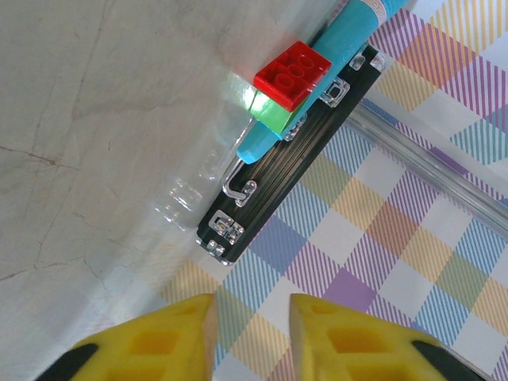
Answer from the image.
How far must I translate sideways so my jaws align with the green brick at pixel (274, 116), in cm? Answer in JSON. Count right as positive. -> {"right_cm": 1.9}
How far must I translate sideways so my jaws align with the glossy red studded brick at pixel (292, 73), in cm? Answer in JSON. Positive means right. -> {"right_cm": 3.1}
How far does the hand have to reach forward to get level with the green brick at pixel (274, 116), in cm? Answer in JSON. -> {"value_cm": 17.4}
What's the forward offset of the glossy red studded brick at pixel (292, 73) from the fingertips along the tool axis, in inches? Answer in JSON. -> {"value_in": 6.8}
